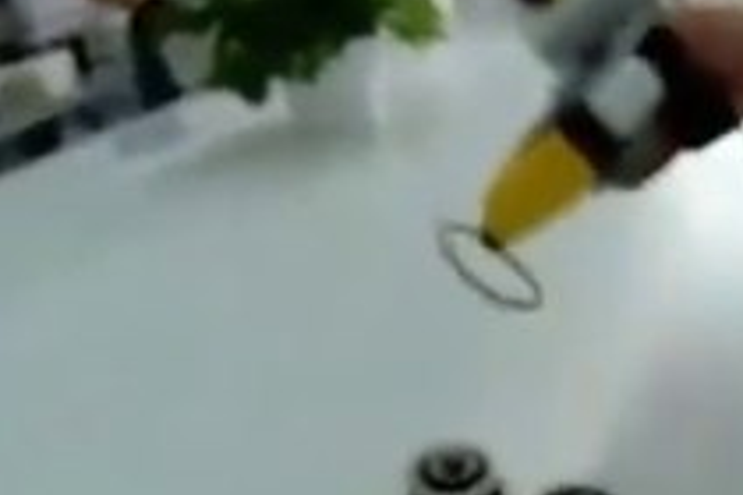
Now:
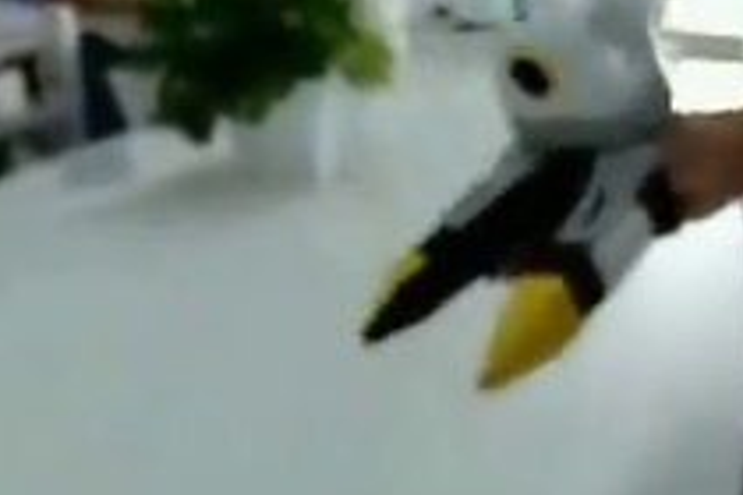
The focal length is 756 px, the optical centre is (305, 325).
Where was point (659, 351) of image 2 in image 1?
[715, 279]
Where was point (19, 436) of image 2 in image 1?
[91, 380]
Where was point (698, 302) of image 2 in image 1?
out of view
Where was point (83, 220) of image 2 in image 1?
[142, 183]
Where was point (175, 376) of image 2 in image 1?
[243, 318]
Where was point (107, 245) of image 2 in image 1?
[169, 204]
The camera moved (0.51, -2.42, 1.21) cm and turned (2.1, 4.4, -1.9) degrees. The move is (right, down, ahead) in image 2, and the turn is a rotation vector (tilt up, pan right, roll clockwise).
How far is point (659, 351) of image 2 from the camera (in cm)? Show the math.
In image 1: (715, 279)
Lens distortion: too large to triangulate
Depth ≈ 48.2 cm
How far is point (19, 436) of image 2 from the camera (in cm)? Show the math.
In image 1: (91, 380)
Lens distortion: too large to triangulate
Depth ≈ 48.2 cm
